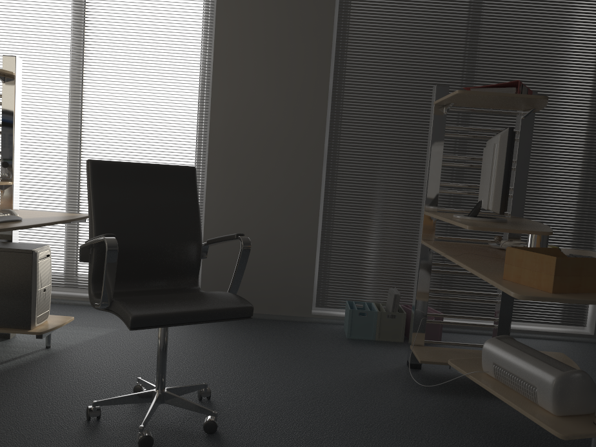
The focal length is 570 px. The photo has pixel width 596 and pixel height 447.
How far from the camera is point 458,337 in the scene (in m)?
3.93

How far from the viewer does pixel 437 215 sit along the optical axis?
2.86 metres

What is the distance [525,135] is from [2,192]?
2857 millimetres

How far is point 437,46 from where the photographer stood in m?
3.95

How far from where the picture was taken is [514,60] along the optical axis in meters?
3.97

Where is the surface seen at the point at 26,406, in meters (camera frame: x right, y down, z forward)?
(-1.14, 0.77, 2.36)

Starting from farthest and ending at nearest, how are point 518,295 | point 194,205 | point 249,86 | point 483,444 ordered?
1. point 249,86
2. point 194,205
3. point 483,444
4. point 518,295

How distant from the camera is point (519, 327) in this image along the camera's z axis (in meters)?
4.12

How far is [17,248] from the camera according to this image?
9.63 feet

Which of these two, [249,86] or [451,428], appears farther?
[249,86]

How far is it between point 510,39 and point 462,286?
1.74 m

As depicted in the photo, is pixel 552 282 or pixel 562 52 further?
pixel 562 52

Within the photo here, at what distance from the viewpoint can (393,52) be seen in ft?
13.0

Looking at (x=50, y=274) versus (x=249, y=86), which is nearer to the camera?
(x=50, y=274)

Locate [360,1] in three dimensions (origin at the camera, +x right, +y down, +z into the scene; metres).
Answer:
(0.42, -1.51, 3.92)

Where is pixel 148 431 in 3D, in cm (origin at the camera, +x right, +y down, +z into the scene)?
(-56, 78, 212)

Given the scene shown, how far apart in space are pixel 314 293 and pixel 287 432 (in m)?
1.91

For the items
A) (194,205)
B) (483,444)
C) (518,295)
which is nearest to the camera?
(518,295)

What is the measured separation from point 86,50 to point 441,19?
2461 mm

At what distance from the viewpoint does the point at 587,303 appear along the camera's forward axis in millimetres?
1769

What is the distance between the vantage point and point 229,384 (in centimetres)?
278

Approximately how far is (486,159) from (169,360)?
1922 mm

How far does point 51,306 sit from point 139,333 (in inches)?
34.3
